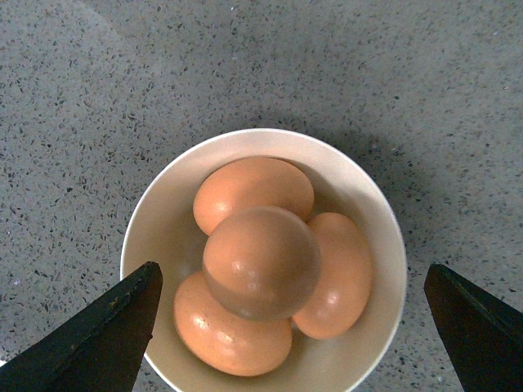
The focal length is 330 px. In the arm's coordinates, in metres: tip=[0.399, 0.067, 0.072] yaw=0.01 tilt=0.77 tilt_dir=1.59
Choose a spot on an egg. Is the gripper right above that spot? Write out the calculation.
Egg: pixel (337, 302)
Going straight down, the gripper lands at: (287, 272)
Error right in the picture ≈ 0.024 m
Error up in the picture ≈ -0.011 m
Picture right, in the arm's axes = (cos(yaw), sin(yaw)) = (cos(0.01), sin(0.01)) = (1.000, 0.010)
Picture up, in the arm's axes = (-sin(yaw), cos(yaw)) = (-0.010, 1.000)
Move = error right × picture right + error up × picture up = 0.024 × (1.000, 0.010) + (-0.011) × (-0.010, 1.000) = (0.024, -0.011) m
Target = tip + move = (0.399, 0.067) + (0.024, -0.011) = (0.423, 0.056) m
Length of the move = √(0.024² + (-0.011)²) = 0.026 m
Lined up (within 0.02 m)? 0.026 ≥ 0.02, so no
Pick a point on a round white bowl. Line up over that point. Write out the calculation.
Round white bowl: pixel (164, 236)
Going straight down, the gripper lands at: (287, 272)
Error right in the picture ≈ -0.055 m
Error up in the picture ≈ 0.018 m
Picture right, in the arm's axes = (cos(yaw), sin(yaw)) = (cos(0.01), sin(0.01)) = (1.000, 0.010)
Picture up, in the arm's axes = (-sin(yaw), cos(yaw)) = (-0.010, 1.000)
Move = error right × picture right + error up × picture up = -0.055 × (1.000, 0.010) + 0.018 × (-0.010, 1.000) = (-0.055, 0.017) m
Target = tip + move = (0.399, 0.067) + (-0.055, 0.017) = (0.344, 0.084) m
Length of the move = √((-0.055)² + 0.017²) = 0.058 m
Lined up before the move (within 0.02 m)? 0.058 ≥ 0.02, so no
